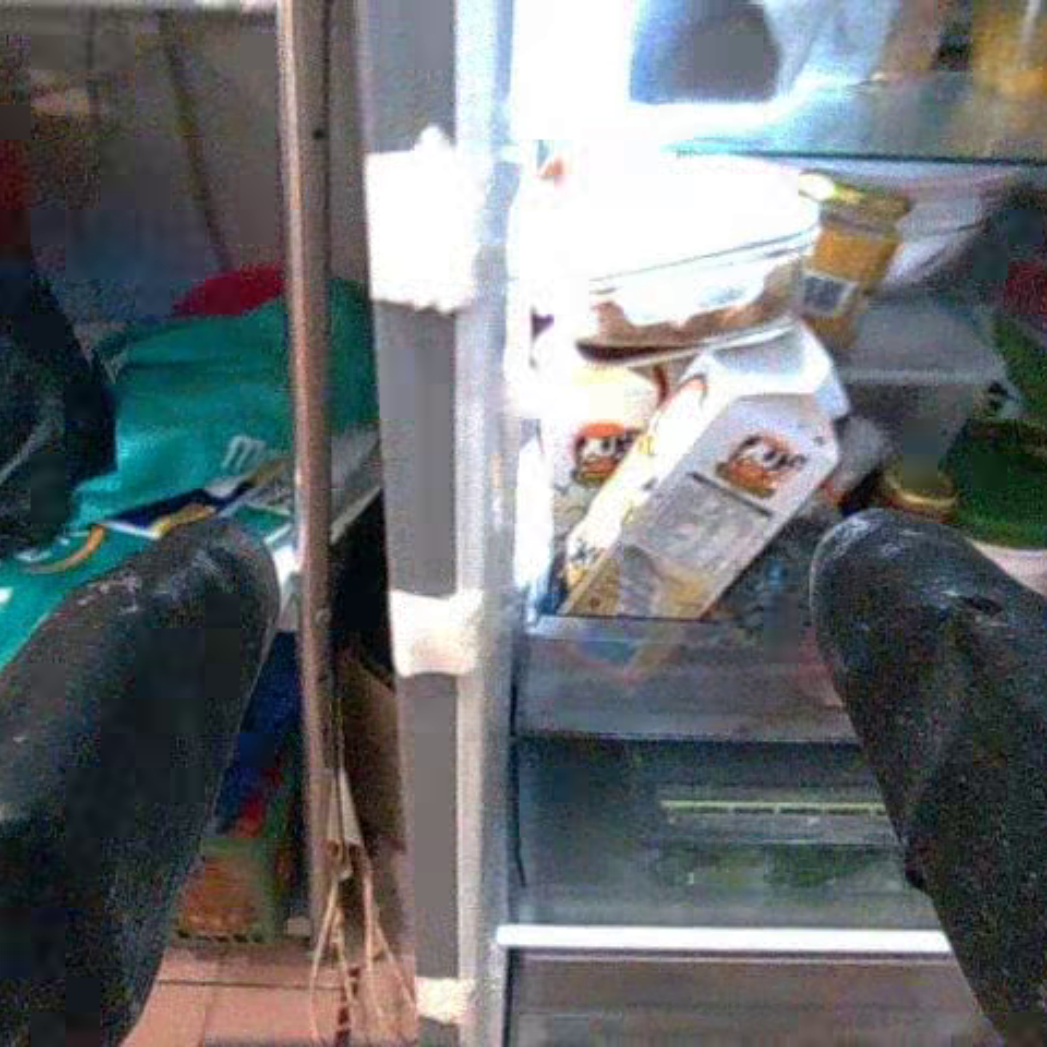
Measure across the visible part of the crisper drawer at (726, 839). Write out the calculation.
Physical span ≈ 11.1 cm
Endpoints: (725, 925), (729, 744)
Span in the image = sqrt((729 - 725)^2 + (925 - 744)^2) = 181 px
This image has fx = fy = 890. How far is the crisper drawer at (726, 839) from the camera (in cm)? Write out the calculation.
Distance from the camera = focal length * physical span / span in the image = 890 * 11.1 / 181 = 54.6 cm
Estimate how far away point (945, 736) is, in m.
0.074
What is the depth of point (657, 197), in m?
0.410
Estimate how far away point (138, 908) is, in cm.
6.8
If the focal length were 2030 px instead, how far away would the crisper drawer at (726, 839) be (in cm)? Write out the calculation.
Distance from the camera = focal length * physical span / span in the image = 2030 * 11.1 / 181 = 124.5 cm
